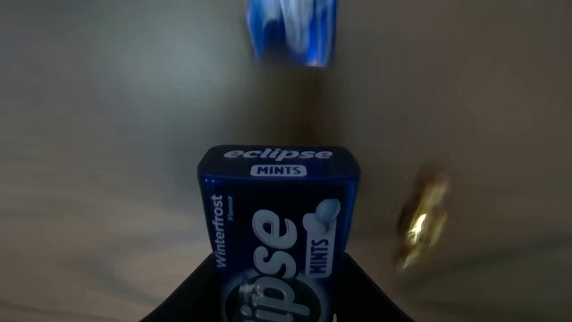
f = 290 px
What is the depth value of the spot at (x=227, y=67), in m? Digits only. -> 0.140
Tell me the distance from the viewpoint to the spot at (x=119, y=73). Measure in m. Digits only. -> 0.139
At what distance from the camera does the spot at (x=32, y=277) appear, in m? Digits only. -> 0.168
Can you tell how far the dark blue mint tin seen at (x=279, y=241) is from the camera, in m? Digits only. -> 0.070
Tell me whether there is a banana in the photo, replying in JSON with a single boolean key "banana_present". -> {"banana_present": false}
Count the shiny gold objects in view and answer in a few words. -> One gold object
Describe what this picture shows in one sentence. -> A dark blue pack of Eclipse Winterfrost mints is at the gripper in a dimly lit scene, with a blurry blue and white object and a shiny gold object on the surface beyond it.
